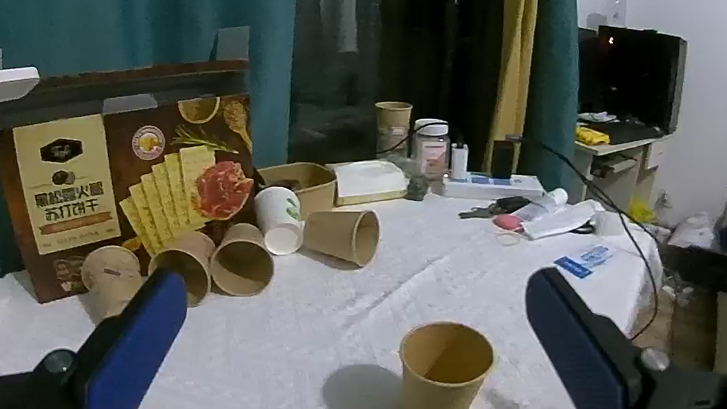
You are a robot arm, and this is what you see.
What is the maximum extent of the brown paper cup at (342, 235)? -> Roughly 102 mm
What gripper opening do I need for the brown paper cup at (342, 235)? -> Roughly 61 mm
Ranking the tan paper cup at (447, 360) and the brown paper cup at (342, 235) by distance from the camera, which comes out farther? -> The brown paper cup
